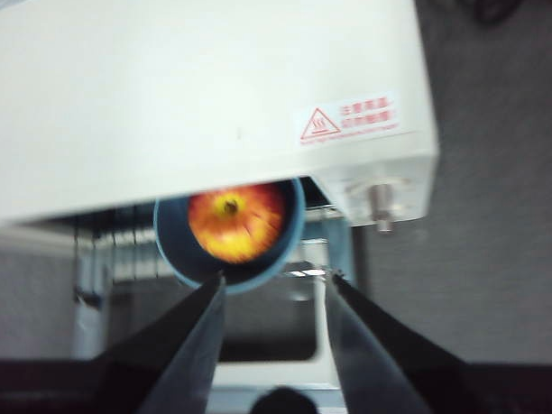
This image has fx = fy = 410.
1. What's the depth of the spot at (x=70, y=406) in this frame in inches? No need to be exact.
2
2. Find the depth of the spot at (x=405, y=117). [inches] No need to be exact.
8
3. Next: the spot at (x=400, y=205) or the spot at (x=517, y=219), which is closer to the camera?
spot at (x=400, y=205)
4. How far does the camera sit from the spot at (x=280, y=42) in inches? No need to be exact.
9
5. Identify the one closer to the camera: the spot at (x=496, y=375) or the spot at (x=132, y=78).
spot at (x=496, y=375)
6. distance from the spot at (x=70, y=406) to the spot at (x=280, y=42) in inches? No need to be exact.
9
